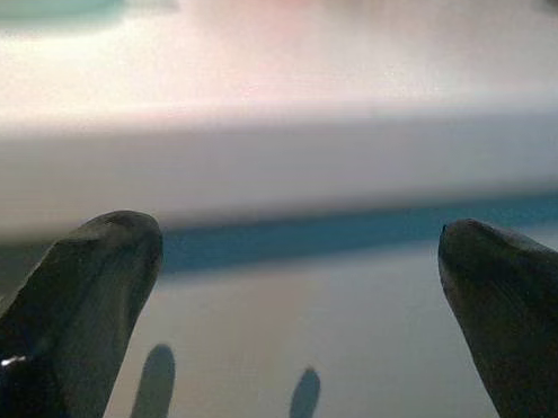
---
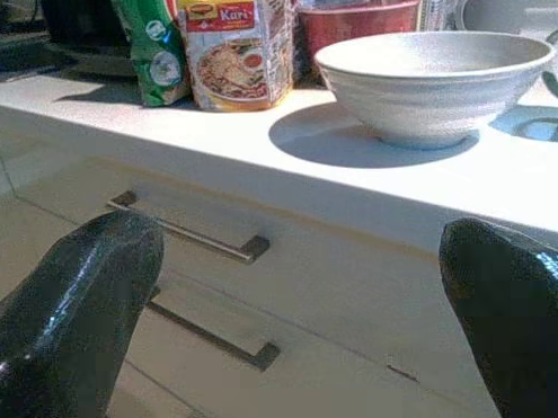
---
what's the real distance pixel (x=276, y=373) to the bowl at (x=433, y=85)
about 32.6 cm
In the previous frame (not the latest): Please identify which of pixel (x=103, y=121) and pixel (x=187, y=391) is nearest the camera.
pixel (x=103, y=121)
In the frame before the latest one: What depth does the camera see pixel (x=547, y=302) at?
about 6.9 cm
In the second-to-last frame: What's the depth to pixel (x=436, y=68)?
about 16.8 cm
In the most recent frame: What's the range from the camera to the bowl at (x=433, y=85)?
about 27.7 cm
